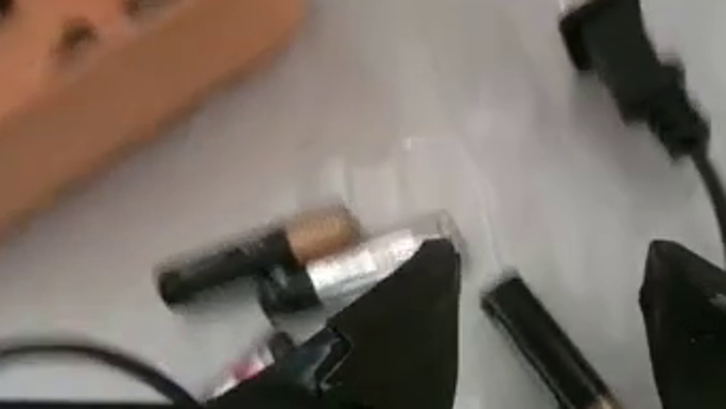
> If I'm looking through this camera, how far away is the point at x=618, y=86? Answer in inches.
Around 5.3 in.
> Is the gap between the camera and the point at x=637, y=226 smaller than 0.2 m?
Yes
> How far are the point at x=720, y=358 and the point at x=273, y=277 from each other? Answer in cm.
approx 10.0 cm
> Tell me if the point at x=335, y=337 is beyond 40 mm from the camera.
Yes
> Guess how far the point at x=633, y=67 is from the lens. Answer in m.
That's 0.136 m.
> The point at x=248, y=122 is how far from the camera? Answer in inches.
The depth is 7.2 in.
